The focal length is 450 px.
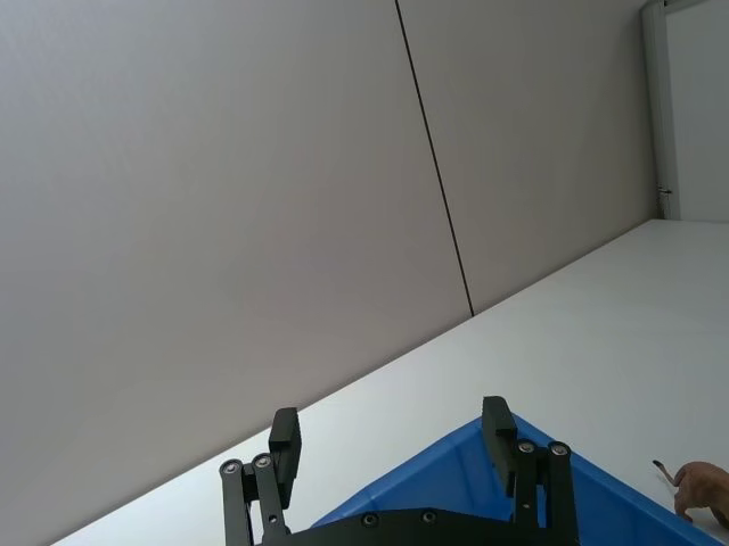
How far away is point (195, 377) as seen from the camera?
1.618 feet

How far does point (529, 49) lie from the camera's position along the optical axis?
0.620 meters

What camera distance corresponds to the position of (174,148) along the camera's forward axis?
1.490 feet

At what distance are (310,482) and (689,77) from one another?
0.742 meters

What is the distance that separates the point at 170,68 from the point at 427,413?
0.441 meters

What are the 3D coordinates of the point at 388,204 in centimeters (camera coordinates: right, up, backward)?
(2.9, 7.9, -57.2)

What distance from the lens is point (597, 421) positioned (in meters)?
0.401

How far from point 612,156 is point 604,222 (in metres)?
0.107

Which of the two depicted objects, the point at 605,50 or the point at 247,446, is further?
the point at 605,50

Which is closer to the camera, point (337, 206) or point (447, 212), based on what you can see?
point (337, 206)

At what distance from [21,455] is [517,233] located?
25.62 inches

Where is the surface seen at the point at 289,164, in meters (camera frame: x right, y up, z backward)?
(-0.087, 0.116, -0.509)

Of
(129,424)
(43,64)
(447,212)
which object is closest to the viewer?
(43,64)

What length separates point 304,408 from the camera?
552mm

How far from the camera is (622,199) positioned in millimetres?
752

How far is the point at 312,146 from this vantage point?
0.517 metres

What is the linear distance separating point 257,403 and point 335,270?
0.183m

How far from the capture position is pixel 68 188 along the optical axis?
0.418 metres

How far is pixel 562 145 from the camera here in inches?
26.59

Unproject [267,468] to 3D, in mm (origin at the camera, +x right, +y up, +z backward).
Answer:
(-33, -67, -148)

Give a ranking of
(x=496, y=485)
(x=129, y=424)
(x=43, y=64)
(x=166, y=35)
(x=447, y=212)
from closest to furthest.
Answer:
(x=496, y=485), (x=43, y=64), (x=166, y=35), (x=129, y=424), (x=447, y=212)

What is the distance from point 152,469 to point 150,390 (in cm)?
9.0

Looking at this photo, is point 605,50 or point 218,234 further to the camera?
point 605,50
